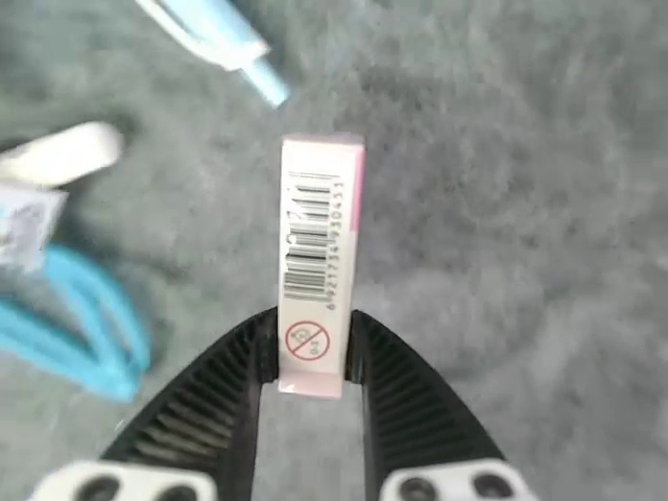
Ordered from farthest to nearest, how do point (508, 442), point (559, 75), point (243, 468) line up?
point (508, 442)
point (559, 75)
point (243, 468)

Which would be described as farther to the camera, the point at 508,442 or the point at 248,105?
the point at 508,442

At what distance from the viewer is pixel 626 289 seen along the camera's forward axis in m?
0.141

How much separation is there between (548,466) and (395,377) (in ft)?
0.354

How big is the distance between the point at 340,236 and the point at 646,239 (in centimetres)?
9.2

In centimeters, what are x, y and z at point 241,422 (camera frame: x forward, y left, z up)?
(8.9, 1.9, -3.2)

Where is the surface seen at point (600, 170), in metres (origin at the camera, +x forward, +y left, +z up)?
(0.125, -0.068, 0.021)

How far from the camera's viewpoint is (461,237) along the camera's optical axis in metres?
0.136

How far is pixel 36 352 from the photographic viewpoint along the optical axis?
150 mm

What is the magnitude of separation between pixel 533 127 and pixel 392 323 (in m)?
0.070

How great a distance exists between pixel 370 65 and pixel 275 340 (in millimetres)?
72

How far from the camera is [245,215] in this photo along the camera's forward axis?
0.133m

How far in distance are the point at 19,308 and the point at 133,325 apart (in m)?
0.037

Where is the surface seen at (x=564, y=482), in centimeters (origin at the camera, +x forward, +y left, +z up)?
(17.8, -8.3, -8.7)

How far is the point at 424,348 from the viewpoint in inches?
6.02

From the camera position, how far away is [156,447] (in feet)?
0.267

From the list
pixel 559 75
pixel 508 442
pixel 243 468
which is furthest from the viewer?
pixel 508 442

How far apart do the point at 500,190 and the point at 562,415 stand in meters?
0.088

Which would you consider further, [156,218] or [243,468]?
[156,218]

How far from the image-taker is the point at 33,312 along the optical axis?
14.9cm

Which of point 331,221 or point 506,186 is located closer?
point 331,221

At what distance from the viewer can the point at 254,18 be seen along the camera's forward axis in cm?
10.9

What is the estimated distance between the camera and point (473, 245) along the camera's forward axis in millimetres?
137
